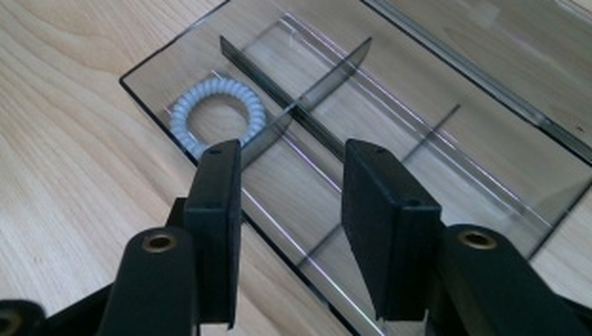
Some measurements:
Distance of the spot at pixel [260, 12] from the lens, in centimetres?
I'd say 24 centimetres.
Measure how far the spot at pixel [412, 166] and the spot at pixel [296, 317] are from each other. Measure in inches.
Looks like 4 inches.
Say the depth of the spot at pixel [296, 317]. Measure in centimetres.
20 centimetres.
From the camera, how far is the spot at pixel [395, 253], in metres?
Its depth is about 0.08 metres.
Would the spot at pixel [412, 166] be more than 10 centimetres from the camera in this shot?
yes
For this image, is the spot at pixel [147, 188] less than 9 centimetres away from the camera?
no
